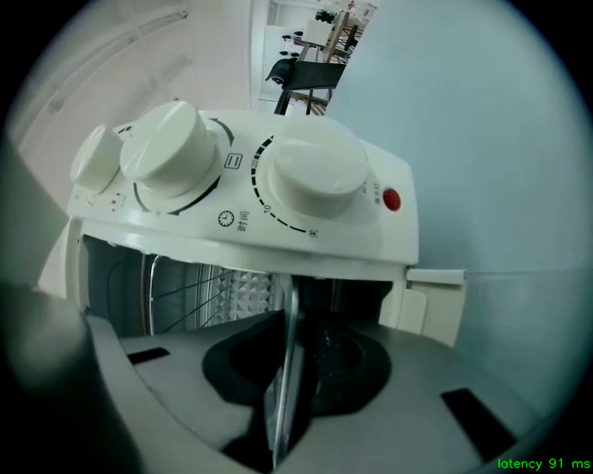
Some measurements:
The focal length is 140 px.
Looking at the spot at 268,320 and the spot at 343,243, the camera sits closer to the spot at 343,243.
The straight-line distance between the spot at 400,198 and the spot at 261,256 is 3 inches.
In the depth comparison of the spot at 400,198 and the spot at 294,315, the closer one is the spot at 400,198.
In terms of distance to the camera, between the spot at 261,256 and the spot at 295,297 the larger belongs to the spot at 295,297.
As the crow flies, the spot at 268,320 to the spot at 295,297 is 1 inch.
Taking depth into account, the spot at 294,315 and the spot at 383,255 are 3 inches apart.
